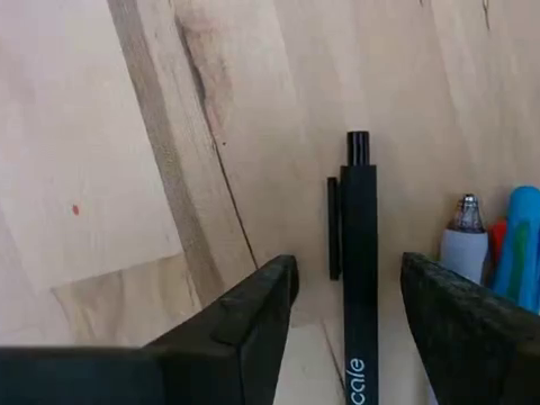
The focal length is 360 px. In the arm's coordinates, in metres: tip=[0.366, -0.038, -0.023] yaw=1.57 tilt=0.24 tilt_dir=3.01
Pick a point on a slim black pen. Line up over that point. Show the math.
Slim black pen: pixel (359, 282)
Going straight down, the gripper lands at: (344, 265)
Offset right in the image: about 0.001 m
Offset up in the image: about 0.002 m
Image right, in the arm's axes = (cos(yaw), sin(yaw)) = (cos(1.57), sin(1.57)) = (0.001, 1.000)
Image up, in the arm's axes = (-sin(yaw), cos(yaw)) = (-1.000, 0.001)
Move = offset right * image right + offset up * image up = 0.001 * (0.001, 1.000) + 0.002 * (-1.000, 0.001) = (-0.002, 0.001) m
Target = tip + move = (0.366, -0.038) + (-0.002, 0.001) = (0.364, -0.037) m
Length of the move = sqrt((-0.002)^2 + 0.001^2) = 0.002 m
Already lined up (within 0.02 m)? 0.002 < 0.02, so yes
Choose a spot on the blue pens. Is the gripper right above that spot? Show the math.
Blue pens: pixel (524, 248)
Going straight down, the gripper lands at: (344, 265)
Offset right in the image: about 0.041 m
Offset up in the image: about 0.011 m
Image right, in the arm's axes = (cos(yaw), sin(yaw)) = (cos(1.57), sin(1.57)) = (0.001, 1.000)
Image up, in the arm's axes = (-sin(yaw), cos(yaw)) = (-1.000, 0.001)
Move = offset right * image right + offset up * image up = 0.041 * (0.001, 1.000) + 0.011 * (-1.000, 0.001) = (-0.011, 0.041) m
Target = tip + move = (0.366, -0.038) + (-0.011, 0.041) = (0.355, 0.003) m
Length of the move = sqrt((-0.011)^2 + 0.041^2) = 0.042 m
Lined up (within 0.02 m)? 0.042 >= 0.02, so no
